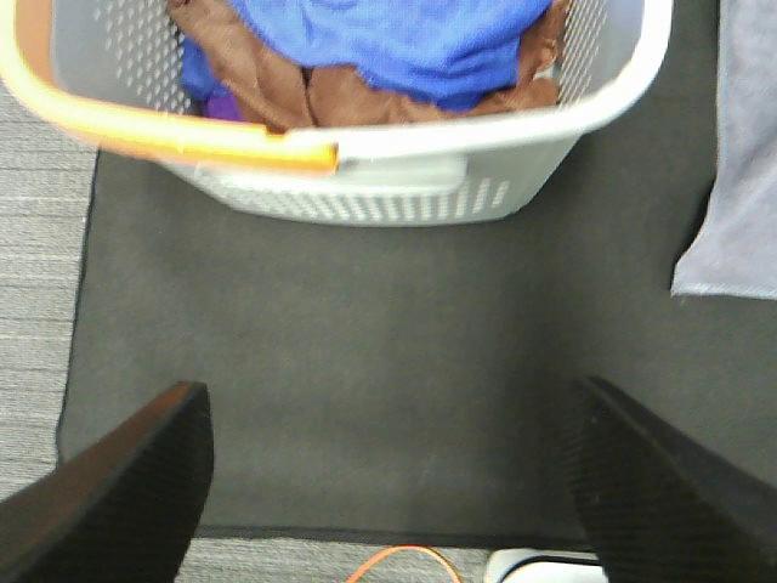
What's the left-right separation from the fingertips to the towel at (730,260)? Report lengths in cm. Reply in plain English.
The left-right offset of the towel at (730,260) with respect to the end effector is 22.3 centimetres right.
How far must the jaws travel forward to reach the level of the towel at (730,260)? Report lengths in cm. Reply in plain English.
The forward offset of the towel at (730,260) from the gripper's fingertips along the approach axis is 25.7 centimetres.
